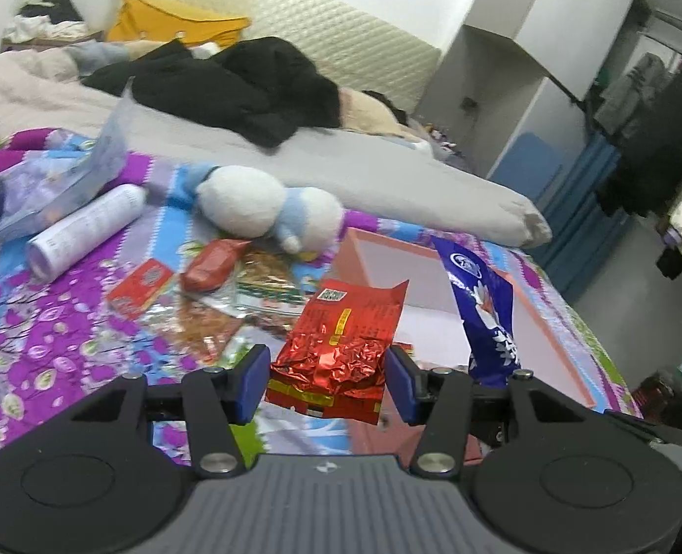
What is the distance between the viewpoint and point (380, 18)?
164.4cm

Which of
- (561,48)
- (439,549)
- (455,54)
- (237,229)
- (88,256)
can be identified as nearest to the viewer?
(439,549)

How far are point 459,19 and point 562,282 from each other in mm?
1874

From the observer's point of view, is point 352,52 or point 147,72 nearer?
point 147,72

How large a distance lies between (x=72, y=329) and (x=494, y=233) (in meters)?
1.044

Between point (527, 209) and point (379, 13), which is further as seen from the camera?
point (379, 13)

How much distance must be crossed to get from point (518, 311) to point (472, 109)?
197.5 cm

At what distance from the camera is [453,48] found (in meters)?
1.838

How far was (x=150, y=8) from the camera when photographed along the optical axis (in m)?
1.166

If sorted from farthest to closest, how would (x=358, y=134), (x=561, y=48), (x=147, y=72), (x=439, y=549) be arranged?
(x=561, y=48)
(x=358, y=134)
(x=147, y=72)
(x=439, y=549)

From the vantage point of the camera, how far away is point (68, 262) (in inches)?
14.00

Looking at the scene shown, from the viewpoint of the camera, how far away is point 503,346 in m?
0.176

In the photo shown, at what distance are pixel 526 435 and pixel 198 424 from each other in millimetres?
70

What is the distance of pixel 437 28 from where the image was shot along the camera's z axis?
1.790m

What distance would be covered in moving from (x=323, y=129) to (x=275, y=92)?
0.622ft

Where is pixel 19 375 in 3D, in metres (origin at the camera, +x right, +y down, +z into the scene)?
(-0.303, 0.097, 0.242)

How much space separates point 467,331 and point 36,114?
2.609 feet

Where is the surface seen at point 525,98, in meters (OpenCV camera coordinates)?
(1.082, -1.026, 1.776)

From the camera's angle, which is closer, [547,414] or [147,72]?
[547,414]

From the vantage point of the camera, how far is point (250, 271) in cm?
51.2

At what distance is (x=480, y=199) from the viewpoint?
1062mm

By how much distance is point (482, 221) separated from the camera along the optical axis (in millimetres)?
987

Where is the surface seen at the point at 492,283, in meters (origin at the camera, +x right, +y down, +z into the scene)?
(0.096, 0.005, 0.220)
